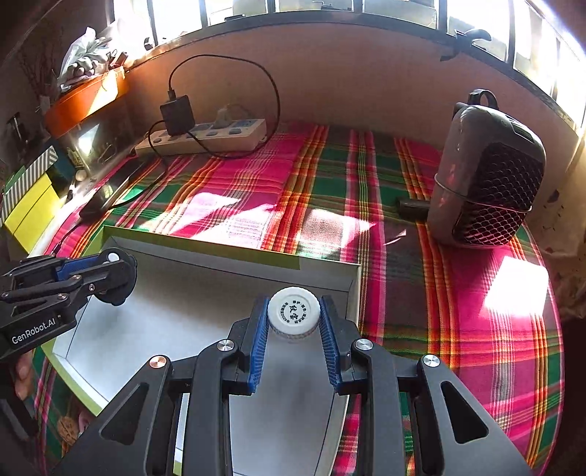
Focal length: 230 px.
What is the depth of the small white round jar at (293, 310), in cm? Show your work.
Physical size ~ 2.6 cm
Opposite edges: (293, 286), (293, 338)
Apparent size = 338 - 286 = 52 px
Distance = focal length * physical size / apparent size = 230 * 2.6 / 52 = 11.5 cm
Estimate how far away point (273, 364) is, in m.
0.129
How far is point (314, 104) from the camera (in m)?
0.338
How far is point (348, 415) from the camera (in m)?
0.105
